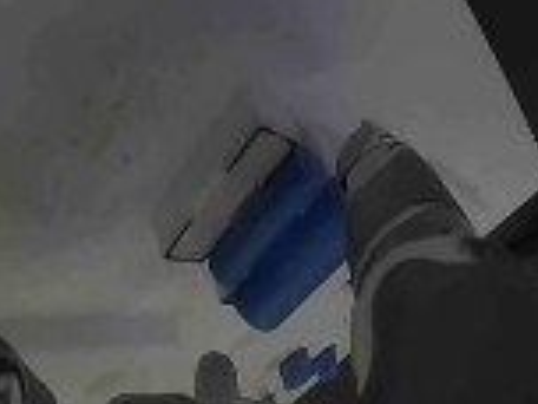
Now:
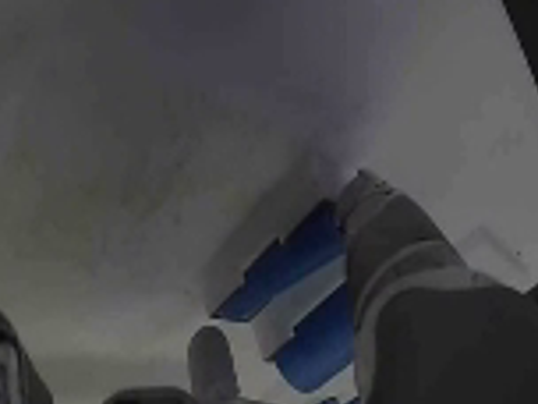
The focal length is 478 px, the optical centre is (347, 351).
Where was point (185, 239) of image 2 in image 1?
[135, 180]
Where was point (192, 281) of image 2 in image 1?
[145, 224]
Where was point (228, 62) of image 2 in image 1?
out of view
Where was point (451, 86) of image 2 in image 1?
[385, 12]
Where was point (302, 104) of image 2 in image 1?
[237, 36]
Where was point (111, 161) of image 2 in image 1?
[57, 104]
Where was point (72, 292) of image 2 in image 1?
[29, 242]
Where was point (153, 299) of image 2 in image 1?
[109, 246]
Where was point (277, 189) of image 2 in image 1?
[221, 124]
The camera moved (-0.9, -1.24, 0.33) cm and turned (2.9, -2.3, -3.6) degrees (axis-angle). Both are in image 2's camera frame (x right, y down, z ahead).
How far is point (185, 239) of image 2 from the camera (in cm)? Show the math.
Same point in image 1: (135, 180)
Lens distortion: too large to triangulate
Depth ≈ 13.8 cm
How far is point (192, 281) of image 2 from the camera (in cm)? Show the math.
Same point in image 1: (145, 224)
Lens distortion: too large to triangulate
Depth ≈ 15.6 cm
